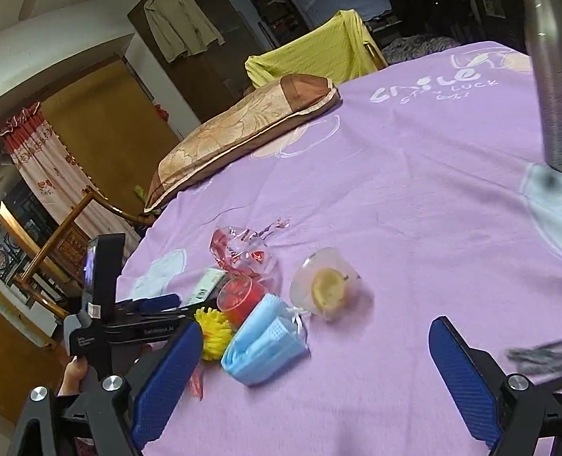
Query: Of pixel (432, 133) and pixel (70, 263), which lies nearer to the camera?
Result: pixel (432, 133)
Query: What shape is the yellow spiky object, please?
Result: Round, like a ball
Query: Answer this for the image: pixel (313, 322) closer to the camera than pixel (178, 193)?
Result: yep
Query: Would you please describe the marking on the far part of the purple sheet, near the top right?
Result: White lettering
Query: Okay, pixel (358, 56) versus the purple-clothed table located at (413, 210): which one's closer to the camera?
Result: purple-clothed table located at (413, 210)
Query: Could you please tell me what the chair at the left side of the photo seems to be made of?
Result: The chair seems to be made of wood.
